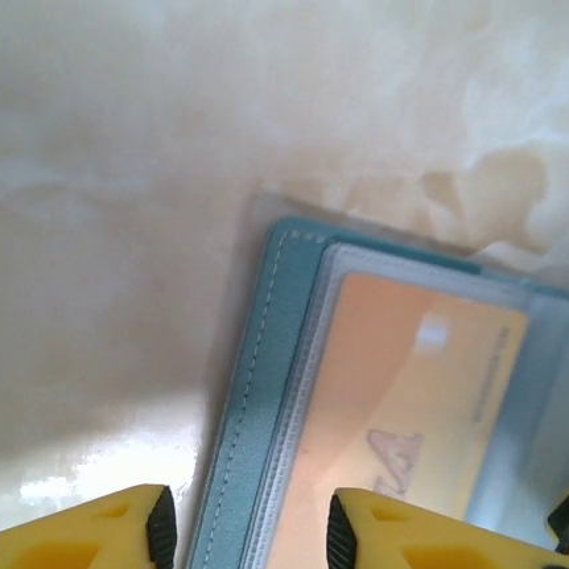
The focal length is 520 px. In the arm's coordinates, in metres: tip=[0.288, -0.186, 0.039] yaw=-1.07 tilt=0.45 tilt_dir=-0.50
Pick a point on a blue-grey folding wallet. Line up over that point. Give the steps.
Blue-grey folding wallet: pixel (254, 398)
Going straight down, the gripper lands at: (213, 456)
Offset right in the image ≈ 0.008 m
Offset up in the image ≈ 0.013 m
Image right, in the arm's axes = (cos(yaw), sin(yaw)) = (cos(-1.07), sin(-1.07)) = (0.480, -0.877)
Image up, in the arm's axes = (-sin(yaw), cos(yaw)) = (0.877, 0.480)
Move = offset right * image right + offset up * image up = 0.008 * (0.480, -0.877) + 0.013 * (0.877, 0.480) = (0.015, -0.001) m
Goal = tip + move = (0.288, -0.186) + (0.015, -0.001) = (0.303, -0.187) m
Distance to move = sqrt(0.015^2 + (-0.001)^2) = 0.015 m
Lined up before moving (within 0.02 m)? 0.015 < 0.02, so yes
